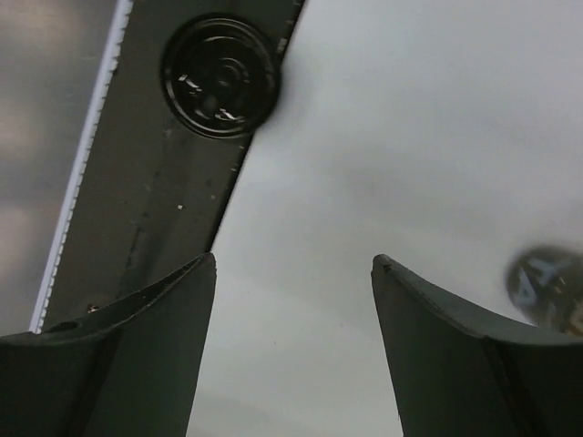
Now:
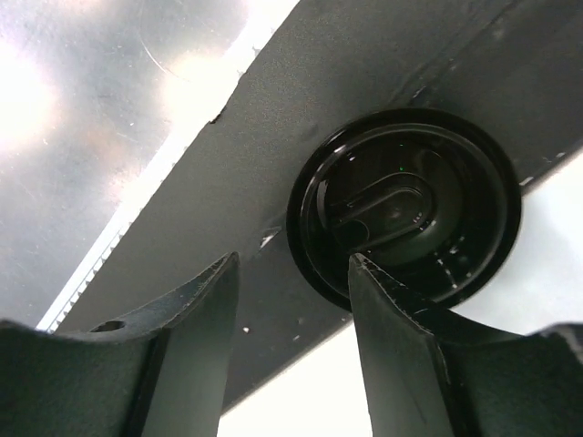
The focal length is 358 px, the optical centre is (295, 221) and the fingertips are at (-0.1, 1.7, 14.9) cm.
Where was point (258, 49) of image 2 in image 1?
[124, 27]
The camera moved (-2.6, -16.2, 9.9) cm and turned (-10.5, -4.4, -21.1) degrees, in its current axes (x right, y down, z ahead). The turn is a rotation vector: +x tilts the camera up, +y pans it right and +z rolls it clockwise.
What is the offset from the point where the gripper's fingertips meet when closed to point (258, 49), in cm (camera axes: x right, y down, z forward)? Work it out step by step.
Same point in image 1: (124, 27)
Lens distortion: small
Without the rotation = (124, 27) rotated by (10.5, 4.4, 21.1) degrees = (236, -112)
Parallax in y = -112 − 49 = -161 px
Pixels from centre = -112 − 221 = -333 px
Depth = (focal length × move down − pixels from centre × move ahead) / parallax = (358 × (-16.2) − (-333) × 9.9) / (-161) = (-5799.6 − (-3296.7)) / (-161) = -2502.9 / (-161) = 15.5 cm
Right of the camera = (x − centre x) × depth / focal length = (258 − 295) × 15.5 / 358 = -1.6 cm
Down from the camera = (y − centre y) × depth / focal length = (49 − 221) × 15.5 / 358 = -7.4 cm
Offset = (right, down, depth) − fingertips = (-1.6, -7.4, 15.5) − (-0.1, 1.7, 14.9) = (-1.5, -9.1, 0.6) cm
Between the fingers? no
